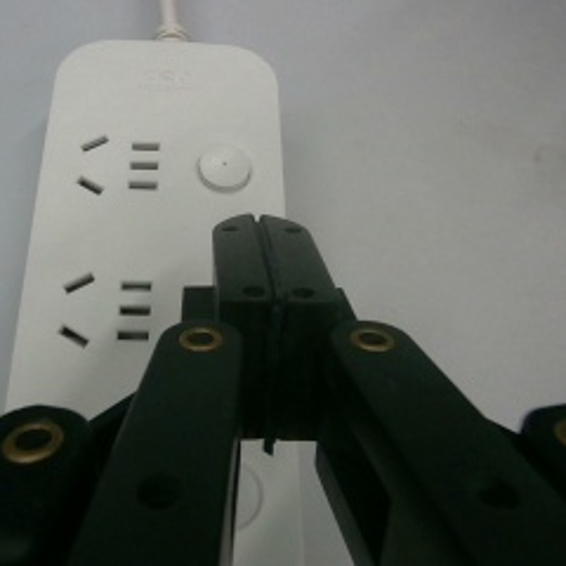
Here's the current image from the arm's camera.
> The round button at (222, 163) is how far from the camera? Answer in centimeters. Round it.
The round button at (222, 163) sits about 14 cm away.
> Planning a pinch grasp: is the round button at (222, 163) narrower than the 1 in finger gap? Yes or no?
yes
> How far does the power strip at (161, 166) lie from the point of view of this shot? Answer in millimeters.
Looks like 143 mm.
